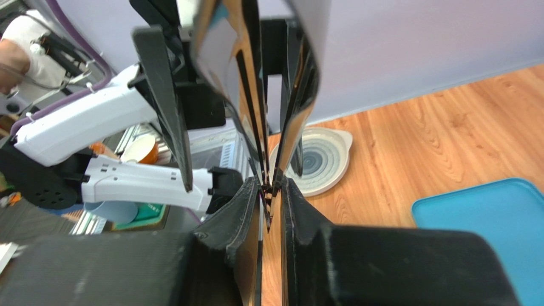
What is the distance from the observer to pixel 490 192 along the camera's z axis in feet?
1.479

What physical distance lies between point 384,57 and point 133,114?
556 millimetres

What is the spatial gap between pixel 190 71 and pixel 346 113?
1.839 ft

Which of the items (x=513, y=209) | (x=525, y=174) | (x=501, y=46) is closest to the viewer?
(x=513, y=209)

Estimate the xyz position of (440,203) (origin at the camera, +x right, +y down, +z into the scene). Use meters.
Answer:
(0.297, 0.089, 0.470)

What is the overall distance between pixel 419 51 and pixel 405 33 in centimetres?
6.1

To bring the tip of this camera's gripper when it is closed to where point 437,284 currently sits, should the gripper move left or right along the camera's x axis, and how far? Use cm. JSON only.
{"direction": "right", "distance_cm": 1.9}

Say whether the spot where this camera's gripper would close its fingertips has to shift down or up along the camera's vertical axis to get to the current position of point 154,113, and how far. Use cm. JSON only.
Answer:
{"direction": "up", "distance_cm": 6.4}

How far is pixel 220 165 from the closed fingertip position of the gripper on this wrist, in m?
0.603

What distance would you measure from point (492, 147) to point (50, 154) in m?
0.713

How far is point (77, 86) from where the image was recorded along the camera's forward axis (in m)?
0.663

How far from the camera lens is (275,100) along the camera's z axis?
0.728 m

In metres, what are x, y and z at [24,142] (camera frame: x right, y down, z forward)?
(-0.304, -0.012, 0.338)

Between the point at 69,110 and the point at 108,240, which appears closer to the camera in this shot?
the point at 108,240

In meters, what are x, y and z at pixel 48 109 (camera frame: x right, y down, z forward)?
(-0.291, -0.057, 0.358)

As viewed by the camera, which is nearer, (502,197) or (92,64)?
(502,197)

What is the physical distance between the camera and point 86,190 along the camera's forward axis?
0.404 meters

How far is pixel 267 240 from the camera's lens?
0.551m

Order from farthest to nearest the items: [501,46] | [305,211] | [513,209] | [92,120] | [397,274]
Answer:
1. [501,46]
2. [513,209]
3. [92,120]
4. [305,211]
5. [397,274]

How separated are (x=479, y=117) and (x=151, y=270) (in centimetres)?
68.6

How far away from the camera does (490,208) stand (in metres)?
0.437

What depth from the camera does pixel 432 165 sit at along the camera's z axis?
0.523 m

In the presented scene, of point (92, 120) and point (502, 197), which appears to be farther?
point (502, 197)

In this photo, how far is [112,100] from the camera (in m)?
0.318

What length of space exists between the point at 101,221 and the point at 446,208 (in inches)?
32.51

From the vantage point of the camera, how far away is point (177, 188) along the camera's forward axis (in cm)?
45.3

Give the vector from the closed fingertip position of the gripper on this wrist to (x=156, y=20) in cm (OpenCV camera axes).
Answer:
(-11.1, -14.8, 12.1)
